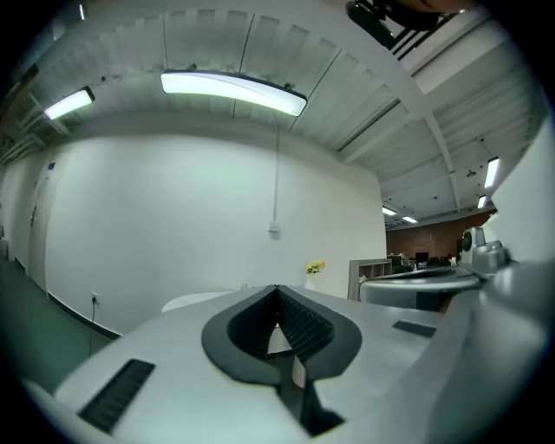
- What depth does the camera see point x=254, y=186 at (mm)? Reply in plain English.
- From the viewpoint of this photo, point x=254, y=186 is 1216 mm away.
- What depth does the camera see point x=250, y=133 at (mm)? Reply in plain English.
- From the viewpoint of this photo, point x=250, y=133 is 1306 mm away.
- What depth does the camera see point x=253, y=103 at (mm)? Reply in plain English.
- From the viewpoint of this photo, point x=253, y=103 is 1130 mm away.
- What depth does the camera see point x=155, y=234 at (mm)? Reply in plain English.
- From the viewpoint of this photo, point x=155, y=234 is 848 mm away.
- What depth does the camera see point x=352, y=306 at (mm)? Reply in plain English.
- From the viewpoint of this photo, point x=352, y=306 is 64 mm away.
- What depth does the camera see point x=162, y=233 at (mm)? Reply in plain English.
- From the viewpoint of this photo, point x=162, y=233 is 871 mm away.
